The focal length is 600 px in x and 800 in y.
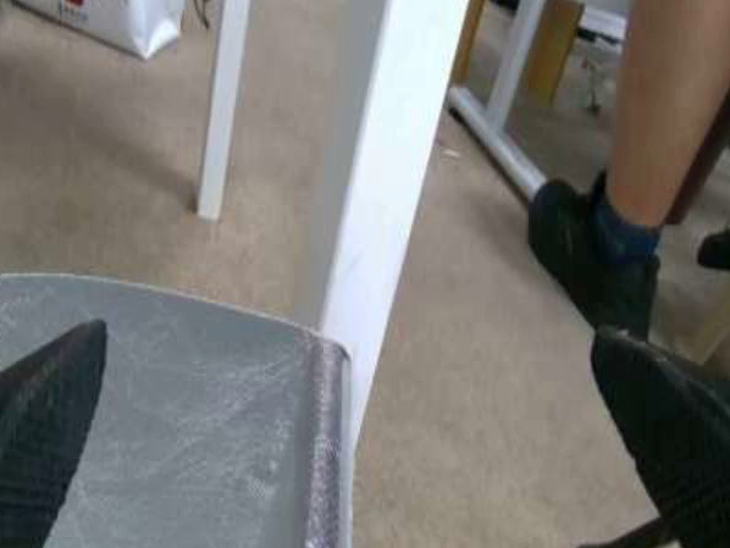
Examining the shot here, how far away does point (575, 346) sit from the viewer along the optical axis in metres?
0.87

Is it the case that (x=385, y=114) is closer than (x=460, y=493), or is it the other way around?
(x=385, y=114)

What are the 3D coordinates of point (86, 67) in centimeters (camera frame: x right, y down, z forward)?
(-51.1, -28.3, 104.2)

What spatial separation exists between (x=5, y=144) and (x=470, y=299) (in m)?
0.67

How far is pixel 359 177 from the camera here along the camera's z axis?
0.634 ft

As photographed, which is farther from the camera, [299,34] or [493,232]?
[299,34]

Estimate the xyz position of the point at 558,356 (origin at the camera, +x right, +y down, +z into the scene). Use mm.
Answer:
(257, 86, 832)

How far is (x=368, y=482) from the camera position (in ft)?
1.82

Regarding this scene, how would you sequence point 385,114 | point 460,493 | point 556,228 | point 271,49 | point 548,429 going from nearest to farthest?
point 385,114
point 460,493
point 548,429
point 556,228
point 271,49

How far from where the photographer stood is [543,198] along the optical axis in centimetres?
105.2

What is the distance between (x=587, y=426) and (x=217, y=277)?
45.8cm

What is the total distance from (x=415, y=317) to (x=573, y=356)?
228 millimetres

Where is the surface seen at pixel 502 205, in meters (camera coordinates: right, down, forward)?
(0.254, -0.095, 1.172)

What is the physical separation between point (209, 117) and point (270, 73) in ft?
2.00

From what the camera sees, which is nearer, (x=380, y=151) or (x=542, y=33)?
(x=380, y=151)

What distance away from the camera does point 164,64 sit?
1171mm

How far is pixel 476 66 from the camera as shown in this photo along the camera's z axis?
195.2cm

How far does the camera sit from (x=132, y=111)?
0.97 meters

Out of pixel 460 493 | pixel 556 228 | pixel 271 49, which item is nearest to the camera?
pixel 460 493

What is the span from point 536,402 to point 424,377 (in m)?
0.14

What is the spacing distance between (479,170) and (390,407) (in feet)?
2.33

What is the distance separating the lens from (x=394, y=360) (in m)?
0.71

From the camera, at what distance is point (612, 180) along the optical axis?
0.90 m
